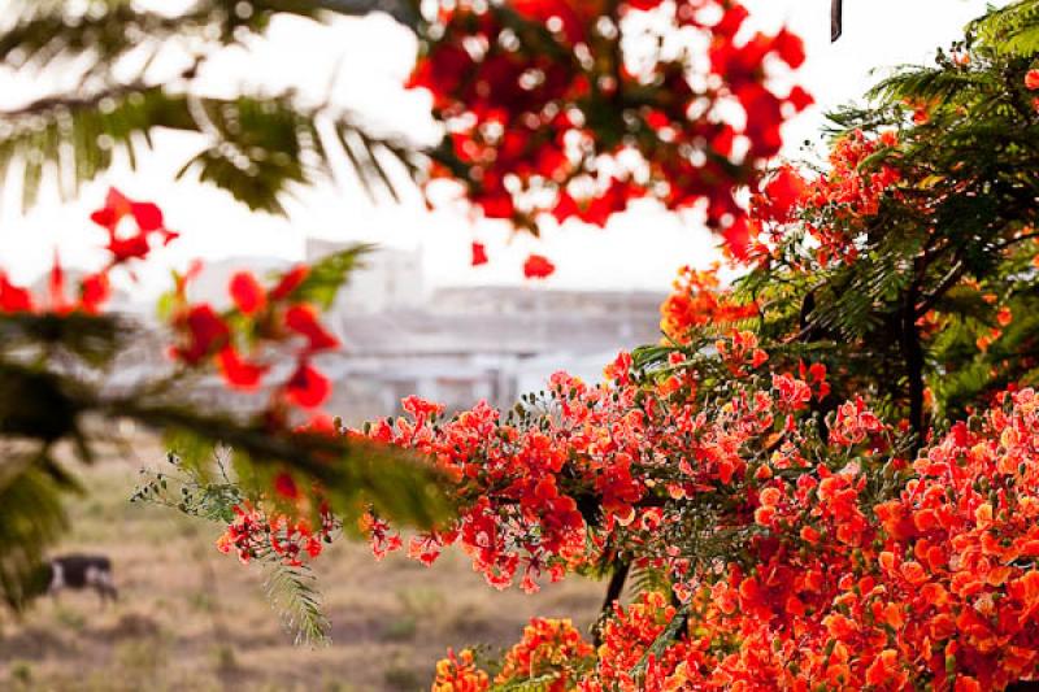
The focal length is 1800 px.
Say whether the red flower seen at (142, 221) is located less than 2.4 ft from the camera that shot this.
no
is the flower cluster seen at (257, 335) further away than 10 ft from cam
no
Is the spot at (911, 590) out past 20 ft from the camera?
no
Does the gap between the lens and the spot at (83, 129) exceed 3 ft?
yes
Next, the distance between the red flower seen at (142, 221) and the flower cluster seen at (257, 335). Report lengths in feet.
0.8 ft
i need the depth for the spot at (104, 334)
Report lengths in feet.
5.4 ft
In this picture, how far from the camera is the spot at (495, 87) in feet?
5.8 ft
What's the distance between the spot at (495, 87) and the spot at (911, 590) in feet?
4.2 ft
